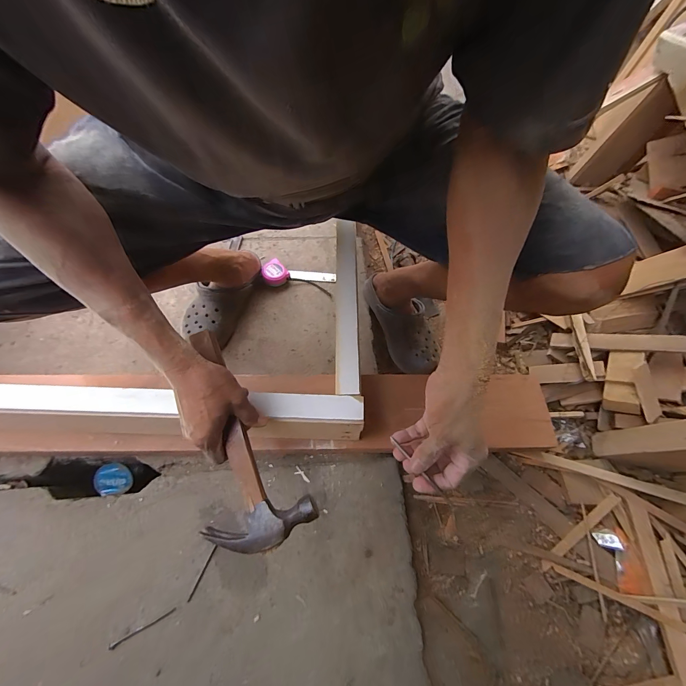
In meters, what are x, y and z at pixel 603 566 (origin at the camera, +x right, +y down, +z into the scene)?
(0.448, 0.384, 0.544)

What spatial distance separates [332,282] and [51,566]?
772 mm

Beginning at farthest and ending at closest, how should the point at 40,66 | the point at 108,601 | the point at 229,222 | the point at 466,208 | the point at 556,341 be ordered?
the point at 556,341 → the point at 108,601 → the point at 229,222 → the point at 466,208 → the point at 40,66

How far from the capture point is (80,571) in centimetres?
54.9

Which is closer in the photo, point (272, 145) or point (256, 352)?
point (272, 145)

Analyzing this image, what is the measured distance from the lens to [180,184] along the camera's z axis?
0.414m

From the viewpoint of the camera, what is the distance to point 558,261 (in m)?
0.356

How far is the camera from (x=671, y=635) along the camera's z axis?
48.1 cm

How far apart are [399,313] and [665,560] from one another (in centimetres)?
64.4

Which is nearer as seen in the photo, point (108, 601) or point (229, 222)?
point (229, 222)

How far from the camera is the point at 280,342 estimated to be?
74.9cm

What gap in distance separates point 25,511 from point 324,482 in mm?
548

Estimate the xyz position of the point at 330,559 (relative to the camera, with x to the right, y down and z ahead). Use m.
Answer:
(-0.022, 0.384, 0.564)

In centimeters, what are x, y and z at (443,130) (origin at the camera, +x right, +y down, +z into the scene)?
(12.8, -27.2, 40.8)

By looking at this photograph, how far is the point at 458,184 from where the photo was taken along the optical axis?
1.122 ft

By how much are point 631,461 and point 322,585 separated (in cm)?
62.7

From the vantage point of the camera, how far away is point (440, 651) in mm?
513

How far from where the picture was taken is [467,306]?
0.341 m

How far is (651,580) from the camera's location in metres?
0.519

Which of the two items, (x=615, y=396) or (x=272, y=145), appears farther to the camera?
(x=615, y=396)

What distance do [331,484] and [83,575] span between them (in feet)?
1.458

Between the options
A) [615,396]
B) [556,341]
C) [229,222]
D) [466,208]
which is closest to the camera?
[466,208]

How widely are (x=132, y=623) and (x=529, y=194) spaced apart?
823 millimetres
